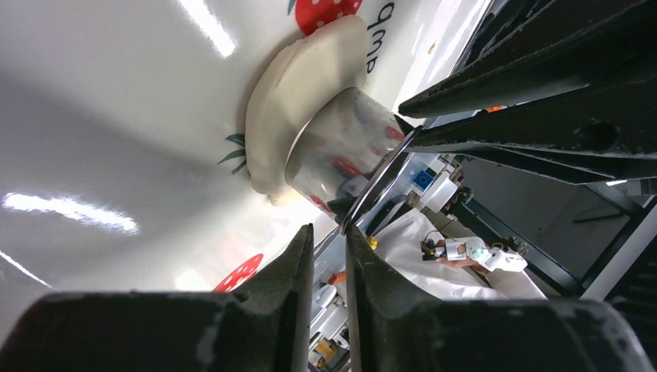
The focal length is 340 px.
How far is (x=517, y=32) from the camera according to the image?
106mm

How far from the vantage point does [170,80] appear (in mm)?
76

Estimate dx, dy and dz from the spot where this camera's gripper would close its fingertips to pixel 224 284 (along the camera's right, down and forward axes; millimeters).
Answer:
(-63, 39, 50)

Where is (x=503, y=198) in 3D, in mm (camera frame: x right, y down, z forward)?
(1885, 116, 3724)

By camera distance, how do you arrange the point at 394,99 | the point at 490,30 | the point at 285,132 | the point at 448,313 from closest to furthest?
the point at 448,313, the point at 285,132, the point at 394,99, the point at 490,30

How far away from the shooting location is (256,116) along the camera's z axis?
0.104 metres

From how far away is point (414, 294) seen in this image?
7.4cm

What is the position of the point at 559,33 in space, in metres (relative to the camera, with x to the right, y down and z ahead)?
(0.065, -0.044, 0.095)

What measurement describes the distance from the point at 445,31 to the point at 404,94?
0.045 m

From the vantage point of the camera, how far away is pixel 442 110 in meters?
0.141

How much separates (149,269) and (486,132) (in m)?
0.130

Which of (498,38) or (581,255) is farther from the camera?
(581,255)

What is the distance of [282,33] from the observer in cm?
9.4

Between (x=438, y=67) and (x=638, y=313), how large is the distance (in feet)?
11.301

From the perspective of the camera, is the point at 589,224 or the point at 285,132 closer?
the point at 285,132

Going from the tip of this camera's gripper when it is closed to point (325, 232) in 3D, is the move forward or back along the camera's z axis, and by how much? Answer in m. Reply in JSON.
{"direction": "forward", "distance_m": 0.192}

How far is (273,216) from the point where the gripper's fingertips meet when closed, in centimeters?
5.1

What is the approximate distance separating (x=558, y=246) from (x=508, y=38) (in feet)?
13.281

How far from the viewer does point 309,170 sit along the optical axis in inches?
5.41

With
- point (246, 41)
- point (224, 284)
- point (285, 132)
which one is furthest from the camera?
point (224, 284)

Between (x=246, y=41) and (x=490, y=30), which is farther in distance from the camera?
(x=490, y=30)

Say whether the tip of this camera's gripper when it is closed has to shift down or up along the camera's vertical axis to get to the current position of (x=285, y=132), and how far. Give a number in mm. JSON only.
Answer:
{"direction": "up", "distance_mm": 38}

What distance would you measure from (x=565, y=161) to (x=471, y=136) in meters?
0.036

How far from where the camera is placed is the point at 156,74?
0.071 metres

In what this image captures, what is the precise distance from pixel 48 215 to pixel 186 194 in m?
0.039

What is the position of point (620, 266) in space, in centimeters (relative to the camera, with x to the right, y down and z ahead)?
(256.7, 71.2, 298.1)

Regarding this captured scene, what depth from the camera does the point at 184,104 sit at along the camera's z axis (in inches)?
3.28
